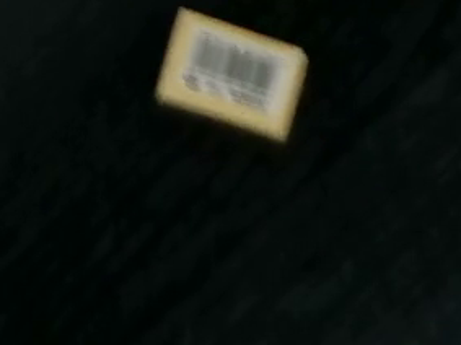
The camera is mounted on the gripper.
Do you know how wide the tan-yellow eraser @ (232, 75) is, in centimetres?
around 2.4 cm
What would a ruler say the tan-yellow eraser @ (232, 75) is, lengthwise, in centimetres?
around 3.7 cm
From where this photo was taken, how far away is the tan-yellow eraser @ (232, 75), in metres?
around 0.255 m
